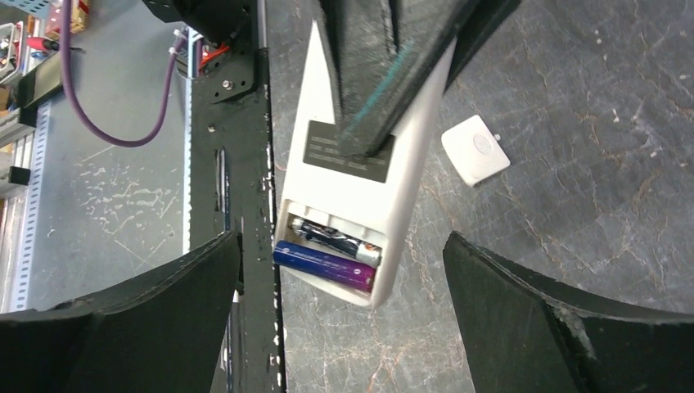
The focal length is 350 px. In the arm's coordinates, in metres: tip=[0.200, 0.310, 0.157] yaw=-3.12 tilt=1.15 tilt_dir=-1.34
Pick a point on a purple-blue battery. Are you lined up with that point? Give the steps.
Purple-blue battery: pixel (333, 268)
Spot straight below the gripper: (341, 237)
Gap right in the image ≈ 0.002 m
Gap up in the image ≈ -0.013 m
Image right, in the arm's axes = (cos(yaw), sin(yaw)) = (cos(-3.12), sin(-3.12)) = (-1.000, -0.022)
Image up, in the arm's axes = (-sin(yaw), cos(yaw)) = (0.022, -1.000)
Move = gap right × image right + gap up × image up = 0.002 × (-1.000, -0.022) + (-0.013) × (0.022, -1.000) = (-0.002, 0.013) m
Goal = tip + move = (0.200, 0.310) + (-0.002, 0.013) = (0.198, 0.323) m
Distance to move = √((-0.002)² + 0.013²) = 0.013 m
Lined up (within 0.02 m)? 0.013 < 0.02, so yes
